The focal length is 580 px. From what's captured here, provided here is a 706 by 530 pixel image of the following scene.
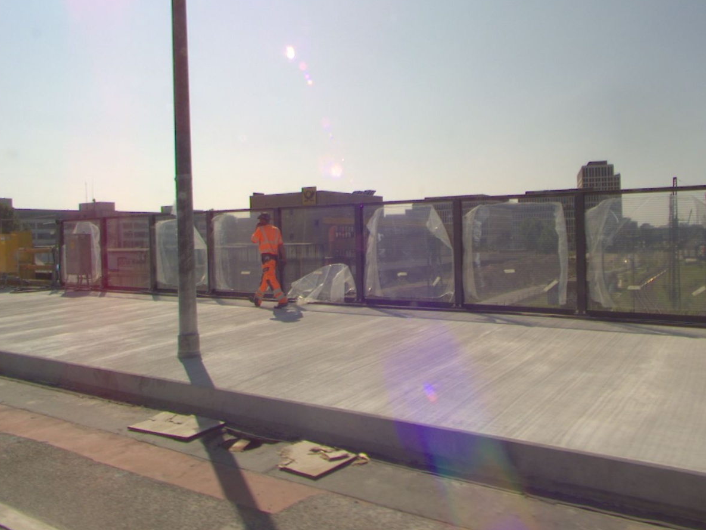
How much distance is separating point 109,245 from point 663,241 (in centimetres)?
1305

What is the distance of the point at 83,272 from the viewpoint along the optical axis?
15214mm

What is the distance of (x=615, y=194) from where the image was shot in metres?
8.36

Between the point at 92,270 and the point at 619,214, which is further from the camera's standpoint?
the point at 92,270

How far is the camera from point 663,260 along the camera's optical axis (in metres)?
8.08

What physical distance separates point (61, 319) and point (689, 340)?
31.6ft

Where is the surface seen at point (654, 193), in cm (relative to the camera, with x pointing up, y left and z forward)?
(97, -424, 805)

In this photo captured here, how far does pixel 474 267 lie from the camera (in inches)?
383

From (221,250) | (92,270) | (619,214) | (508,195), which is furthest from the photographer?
(92,270)

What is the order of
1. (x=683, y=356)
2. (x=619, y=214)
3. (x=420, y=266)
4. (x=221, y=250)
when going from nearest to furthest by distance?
(x=683, y=356) → (x=619, y=214) → (x=420, y=266) → (x=221, y=250)

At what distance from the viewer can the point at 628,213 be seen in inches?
326

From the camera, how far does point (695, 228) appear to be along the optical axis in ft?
25.7

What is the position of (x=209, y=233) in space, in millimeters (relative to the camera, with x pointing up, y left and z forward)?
(685, 3178, 13103)

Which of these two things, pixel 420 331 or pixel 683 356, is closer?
pixel 683 356

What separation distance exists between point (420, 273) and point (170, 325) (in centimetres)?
423

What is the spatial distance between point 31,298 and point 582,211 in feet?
39.0

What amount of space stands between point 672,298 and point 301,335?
5170mm

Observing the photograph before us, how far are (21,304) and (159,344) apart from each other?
6.56 meters

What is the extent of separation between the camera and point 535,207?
9151 millimetres

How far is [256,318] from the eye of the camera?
961cm

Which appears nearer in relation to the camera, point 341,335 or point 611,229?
point 341,335

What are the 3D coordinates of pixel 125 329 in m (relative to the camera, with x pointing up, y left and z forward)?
(-0.92, 3.41, 8.95)

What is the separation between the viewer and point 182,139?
6.81 meters
